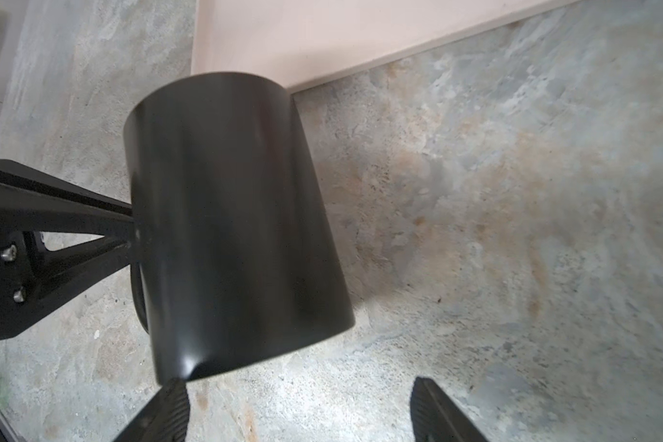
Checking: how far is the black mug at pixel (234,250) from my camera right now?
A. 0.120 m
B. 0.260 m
A.
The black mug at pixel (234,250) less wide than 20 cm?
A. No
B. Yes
B.
